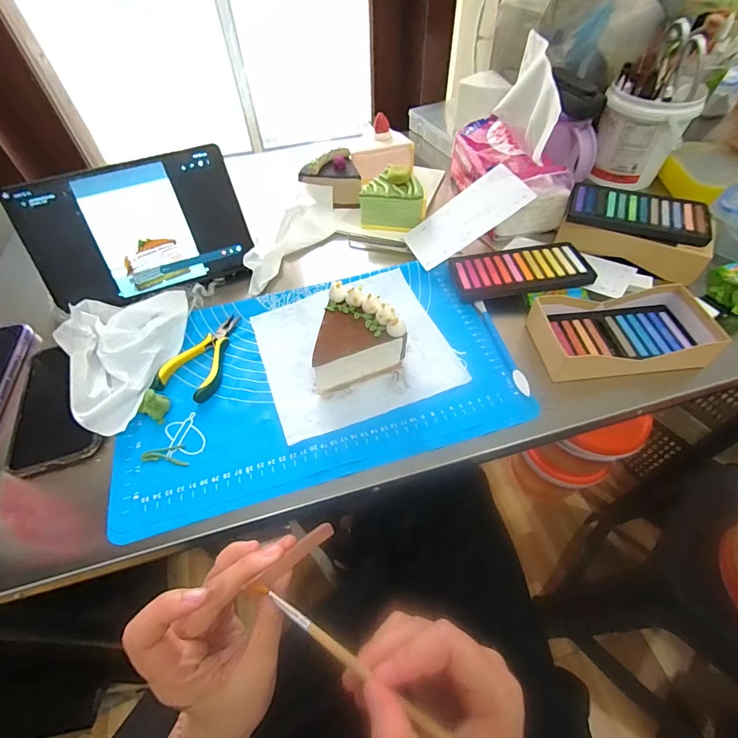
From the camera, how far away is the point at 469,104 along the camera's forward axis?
625mm

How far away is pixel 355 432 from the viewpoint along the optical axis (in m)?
0.372

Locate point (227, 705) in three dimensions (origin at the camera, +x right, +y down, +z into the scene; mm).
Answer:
(-74, 177, 205)

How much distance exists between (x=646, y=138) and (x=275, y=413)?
2.086 ft

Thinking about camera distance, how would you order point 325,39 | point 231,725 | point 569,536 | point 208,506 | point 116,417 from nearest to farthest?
point 231,725 → point 208,506 → point 116,417 → point 569,536 → point 325,39

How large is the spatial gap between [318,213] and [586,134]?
396 mm

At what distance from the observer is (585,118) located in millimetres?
537

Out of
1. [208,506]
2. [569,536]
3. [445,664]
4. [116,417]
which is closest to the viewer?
[445,664]

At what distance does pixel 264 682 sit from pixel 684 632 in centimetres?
62.7

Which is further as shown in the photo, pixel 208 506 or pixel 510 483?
pixel 510 483

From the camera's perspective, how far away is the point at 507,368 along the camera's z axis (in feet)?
1.356

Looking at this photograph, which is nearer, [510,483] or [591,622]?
[591,622]

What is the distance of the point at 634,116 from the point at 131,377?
727 millimetres

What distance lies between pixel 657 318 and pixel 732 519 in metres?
0.351

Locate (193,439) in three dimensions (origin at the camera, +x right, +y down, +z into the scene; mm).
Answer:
(-169, 68, 375)

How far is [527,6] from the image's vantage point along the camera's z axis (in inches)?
23.52

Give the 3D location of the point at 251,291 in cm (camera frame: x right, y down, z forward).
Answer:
(-14.6, -9.7, 48.8)

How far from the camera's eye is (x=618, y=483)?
108.8cm

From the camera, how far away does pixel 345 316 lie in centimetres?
39.3

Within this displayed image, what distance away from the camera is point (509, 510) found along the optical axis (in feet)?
3.485

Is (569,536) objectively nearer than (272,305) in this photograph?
No

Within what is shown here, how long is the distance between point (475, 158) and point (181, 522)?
1.889 feet

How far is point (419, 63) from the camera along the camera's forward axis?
80.1cm
